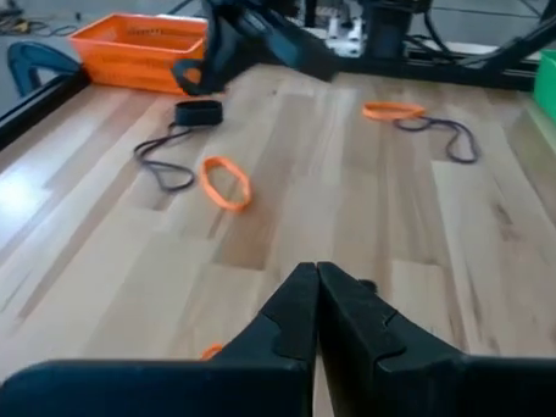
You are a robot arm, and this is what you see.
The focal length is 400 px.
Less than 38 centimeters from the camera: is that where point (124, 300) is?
yes
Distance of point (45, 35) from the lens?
322.9 centimeters
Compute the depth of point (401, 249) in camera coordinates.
29.4 centimeters
